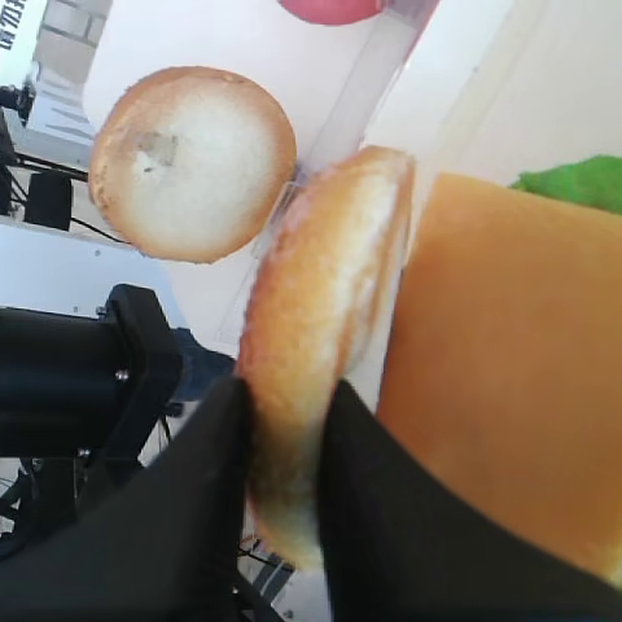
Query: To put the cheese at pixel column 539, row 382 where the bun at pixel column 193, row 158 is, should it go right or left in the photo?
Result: left
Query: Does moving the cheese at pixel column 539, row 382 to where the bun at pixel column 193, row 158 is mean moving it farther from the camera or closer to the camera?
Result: farther
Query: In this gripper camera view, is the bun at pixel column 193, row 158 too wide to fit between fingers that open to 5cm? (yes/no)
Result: Yes
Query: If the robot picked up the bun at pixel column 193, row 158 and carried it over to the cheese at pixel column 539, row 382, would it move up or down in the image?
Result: down
